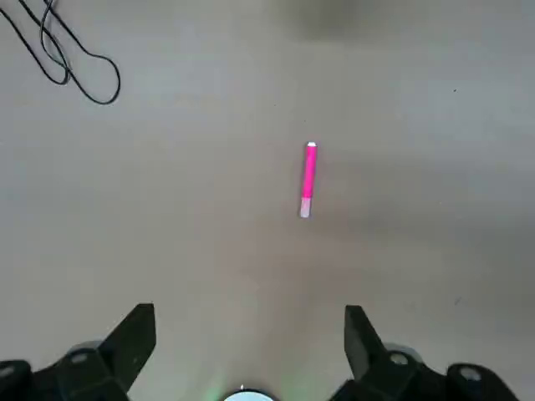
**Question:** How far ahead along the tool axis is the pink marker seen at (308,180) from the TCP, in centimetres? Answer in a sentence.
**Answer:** Counting only the direction the gripper points, the pink marker seen at (308,180) is ahead of the jaw tips by 41.9 centimetres.

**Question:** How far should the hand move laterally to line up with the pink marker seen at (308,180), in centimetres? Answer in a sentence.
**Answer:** Compared with the fingertips, the pink marker seen at (308,180) sits off to the side by 6.9 centimetres right.

